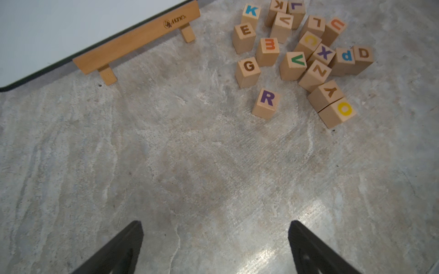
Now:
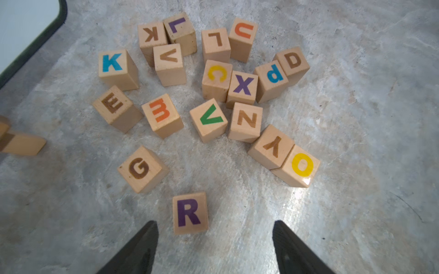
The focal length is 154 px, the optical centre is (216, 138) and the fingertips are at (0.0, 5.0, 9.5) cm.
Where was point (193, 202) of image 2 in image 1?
[272, 94]
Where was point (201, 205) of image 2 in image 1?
[276, 98]
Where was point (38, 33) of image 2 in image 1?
out of view
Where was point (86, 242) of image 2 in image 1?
[198, 95]
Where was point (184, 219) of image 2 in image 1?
[265, 99]
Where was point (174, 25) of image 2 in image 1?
[294, 5]
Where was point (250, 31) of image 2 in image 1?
[341, 26]
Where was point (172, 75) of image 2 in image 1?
[280, 32]
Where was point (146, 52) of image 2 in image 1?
[271, 14]
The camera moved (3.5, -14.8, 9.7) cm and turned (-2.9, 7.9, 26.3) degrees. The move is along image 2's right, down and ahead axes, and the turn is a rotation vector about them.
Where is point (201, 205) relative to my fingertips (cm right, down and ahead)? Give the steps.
Match in image 1: (276, 98)
Lens distortion: small
With the camera's turn undone = (276, 98) rotated by (2.9, -7.9, -26.3) degrees = (229, 74)
Disparity in y = 74 - 205 = -131 px
Pixels from centre = 74 - 138 = -64 px
Depth = (focal length × move down - pixels from centre × move ahead) / disparity = (154 × (-14.8) - (-64) × 9.7) / (-131) = (-2279.2 - (-620.8)) / (-131) = -1658.4 / (-131) = 12.7 cm
Right of the camera ≈ -1.2 cm
Down from the camera ≈ 5.1 cm
Offset = (right, down, depth) - fingertips = (-1.2, 5.1, 12.7) - (0.0, 5.0, 9.5) = (-1.2, 0.1, 3.2) cm
Would closing now pinch that exact spot? no
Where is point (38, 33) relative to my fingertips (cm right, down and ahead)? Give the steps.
Match in image 1: out of view, so can't triangulate
Depth ≈ 14.0 cm
Right of the camera ≈ -16.2 cm
Down from the camera ≈ -9.0 cm
Offset = (right, down, depth) - fingertips = (-16.2, -9.0, 14.0) - (0.0, 5.0, 9.5) = (-16.2, -14.0, 4.5) cm
Would closing now pinch that exact spot? no
